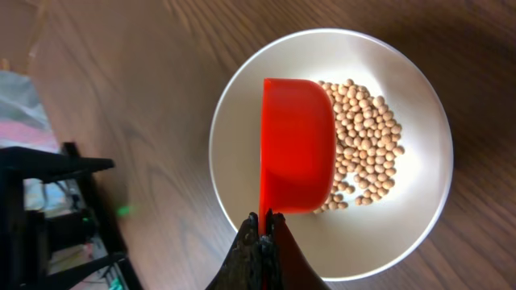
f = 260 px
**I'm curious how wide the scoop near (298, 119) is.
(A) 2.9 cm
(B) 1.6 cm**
A

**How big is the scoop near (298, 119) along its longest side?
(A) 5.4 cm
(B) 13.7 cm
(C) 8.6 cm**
A

